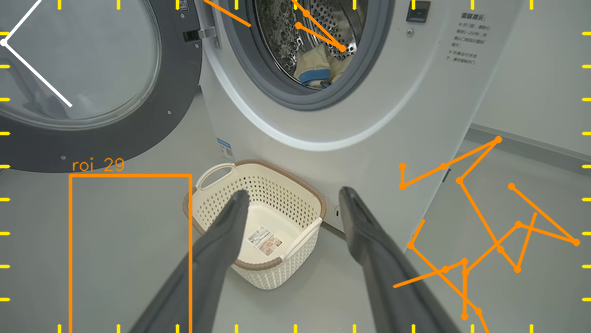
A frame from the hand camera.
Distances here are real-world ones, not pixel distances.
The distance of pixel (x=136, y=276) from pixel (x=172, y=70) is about 0.45 m.
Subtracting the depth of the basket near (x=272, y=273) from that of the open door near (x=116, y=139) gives 0.07 m.
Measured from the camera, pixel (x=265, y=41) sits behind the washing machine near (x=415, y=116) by 0.18 m.
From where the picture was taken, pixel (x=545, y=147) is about 0.74 m away.
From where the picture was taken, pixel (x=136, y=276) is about 0.50 m away.
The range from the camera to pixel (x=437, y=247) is 0.55 m.
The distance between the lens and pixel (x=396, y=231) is 0.43 m.
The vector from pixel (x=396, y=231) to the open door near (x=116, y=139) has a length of 0.58 m.
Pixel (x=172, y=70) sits 0.45 m from the camera.
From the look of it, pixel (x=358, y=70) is 0.33 m from the camera.
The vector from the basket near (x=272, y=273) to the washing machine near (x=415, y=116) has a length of 0.32 m.
